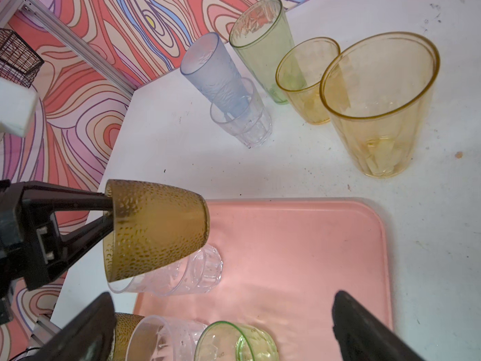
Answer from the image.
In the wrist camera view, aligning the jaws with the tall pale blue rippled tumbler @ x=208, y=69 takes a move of 1.2 centimetres left and 6.1 centimetres up.
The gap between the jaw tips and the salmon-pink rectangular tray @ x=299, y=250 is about 23.6 centimetres.
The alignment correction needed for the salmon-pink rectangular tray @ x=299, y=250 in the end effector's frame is 10.8 centimetres right and 13.2 centimetres down.
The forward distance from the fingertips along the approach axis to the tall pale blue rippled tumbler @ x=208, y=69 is 33.1 centimetres.
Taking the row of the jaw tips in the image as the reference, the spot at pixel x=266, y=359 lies below it.
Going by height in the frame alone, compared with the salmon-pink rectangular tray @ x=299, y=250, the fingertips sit lower.
